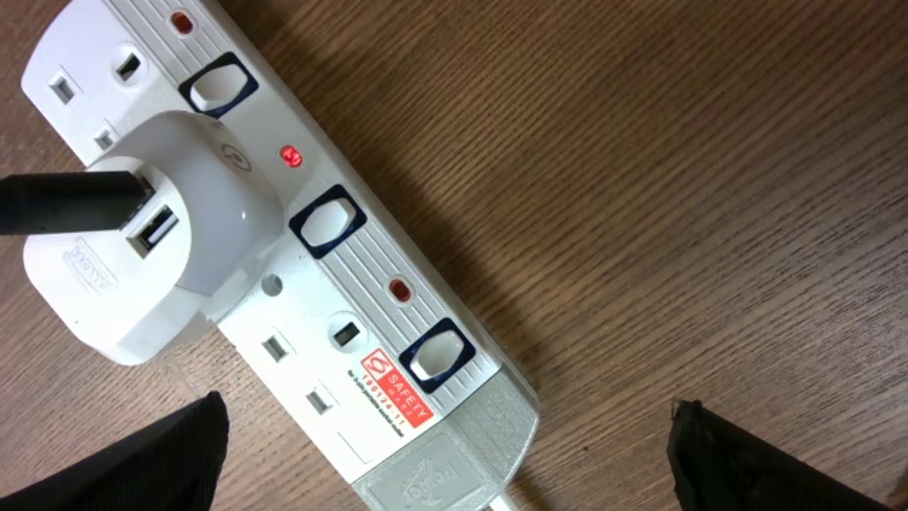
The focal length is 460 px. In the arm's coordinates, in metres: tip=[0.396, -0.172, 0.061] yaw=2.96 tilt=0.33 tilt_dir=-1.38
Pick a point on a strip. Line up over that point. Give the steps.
Strip: pixel (426, 440)
Going straight down, the gripper lands at: (470, 346)
Offset right in the image ≈ -0.013 m
Offset up in the image ≈ -0.030 m
Image right, in the arm's axes = (cos(yaw), sin(yaw)) = (cos(2.96), sin(2.96)) = (-0.984, 0.181)
Image up, in the arm's axes = (-sin(yaw), cos(yaw)) = (-0.181, -0.984)
Move = offset right × image right + offset up × image up = -0.013 × (-0.984, 0.181) + (-0.030) × (-0.181, -0.984) = (0.018, 0.027) m
New position = tip + move = (0.396, -0.172) + (0.018, 0.027) = (0.414, -0.145) m
Distance to move = √(0.018² + 0.027²) = 0.032 m
Lined up before the move (within 0.02 m)? 0.032 ≥ 0.02, so no
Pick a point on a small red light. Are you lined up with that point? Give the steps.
Small red light: pixel (290, 155)
Going straight down, the gripper lands at: (470, 346)
Offset right in the image ≈ -0.057 m
Offset up in the image ≈ 0.060 m
Image right, in the arm's axes = (cos(yaw), sin(yaw)) = (cos(2.96), sin(2.96)) = (-0.984, 0.181)
Image up, in the arm's axes = (-sin(yaw), cos(yaw)) = (-0.181, -0.984)
Move = offset right × image right + offset up × image up = -0.057 × (-0.984, 0.181) + 0.060 × (-0.181, -0.984) = (0.045, -0.069) m
New position = tip + move = (0.396, -0.172) + (0.045, -0.069) = (0.441, -0.241) m
Distance to move = √(0.045² + (-0.069)²) = 0.082 m
Lined up (within 0.02 m)? 0.082 ≥ 0.02, so no
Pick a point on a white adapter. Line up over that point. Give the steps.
White adapter: pixel (128, 263)
Going straight down, the gripper lands at: (470, 346)
Offset right in the image ≈ -0.083 m
Offset up in the image ≈ 0.030 m
Image right, in the arm's axes = (cos(yaw), sin(yaw)) = (cos(2.96), sin(2.96)) = (-0.984, 0.181)
Image up, in the arm's axes = (-sin(yaw), cos(yaw)) = (-0.181, -0.984)
Move = offset right × image right + offset up × image up = -0.083 × (-0.984, 0.181) + 0.030 × (-0.181, -0.984) = (0.076, -0.045) m
New position = tip + move = (0.396, -0.172) + (0.076, -0.045) = (0.472, -0.217) m
Distance to move = √(0.076² + (-0.045)²) = 0.088 m
Lined up before the move (within 0.02 m)? 0.088 ≥ 0.02, so no
